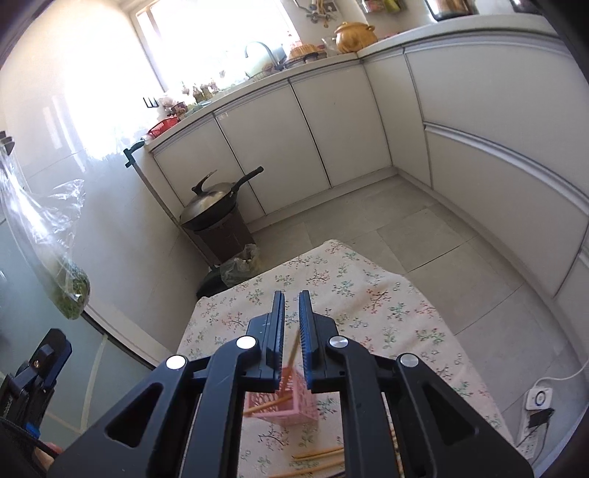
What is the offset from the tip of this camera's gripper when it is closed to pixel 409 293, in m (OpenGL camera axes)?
(0.231, -0.062, -0.263)

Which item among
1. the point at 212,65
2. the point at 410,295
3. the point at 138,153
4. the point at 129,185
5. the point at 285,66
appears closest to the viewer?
the point at 410,295

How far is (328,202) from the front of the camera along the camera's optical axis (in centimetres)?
130.9

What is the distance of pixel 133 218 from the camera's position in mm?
737

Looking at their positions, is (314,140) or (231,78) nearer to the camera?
(314,140)

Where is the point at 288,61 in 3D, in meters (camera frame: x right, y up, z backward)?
(-0.013, 1.074, -1.019)

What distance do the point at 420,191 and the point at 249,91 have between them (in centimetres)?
100.8

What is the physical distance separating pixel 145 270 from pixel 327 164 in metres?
1.011

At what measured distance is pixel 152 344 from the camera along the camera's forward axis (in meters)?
0.490

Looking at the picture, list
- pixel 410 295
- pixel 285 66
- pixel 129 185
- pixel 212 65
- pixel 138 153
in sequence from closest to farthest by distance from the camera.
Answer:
pixel 410 295 < pixel 129 185 < pixel 138 153 < pixel 285 66 < pixel 212 65

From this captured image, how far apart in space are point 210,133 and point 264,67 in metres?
0.633

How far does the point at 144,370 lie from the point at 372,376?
2.045ft

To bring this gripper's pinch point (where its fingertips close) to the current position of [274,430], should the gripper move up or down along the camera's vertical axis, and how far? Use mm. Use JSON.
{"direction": "down", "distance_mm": 276}

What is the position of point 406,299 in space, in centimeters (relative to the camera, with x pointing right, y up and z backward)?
(22.2, -10.8, -38.6)

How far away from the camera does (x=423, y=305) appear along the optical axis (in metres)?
0.360

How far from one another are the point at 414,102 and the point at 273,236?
98.6 centimetres

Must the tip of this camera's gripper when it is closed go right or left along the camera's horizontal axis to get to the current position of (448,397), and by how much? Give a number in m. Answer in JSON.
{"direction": "right", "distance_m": 0.049}

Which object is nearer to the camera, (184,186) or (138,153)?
(138,153)

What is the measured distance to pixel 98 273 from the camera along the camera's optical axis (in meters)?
0.488

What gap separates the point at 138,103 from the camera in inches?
36.64

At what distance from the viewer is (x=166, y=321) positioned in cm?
72.3

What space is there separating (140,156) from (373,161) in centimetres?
125.4

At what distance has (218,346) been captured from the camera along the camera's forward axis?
0.465m

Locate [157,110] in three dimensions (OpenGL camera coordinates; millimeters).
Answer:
(-910, 908, -1160)

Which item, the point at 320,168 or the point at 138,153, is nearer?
the point at 138,153

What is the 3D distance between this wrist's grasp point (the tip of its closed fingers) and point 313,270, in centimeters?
41.3

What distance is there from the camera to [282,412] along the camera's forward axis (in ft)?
0.738
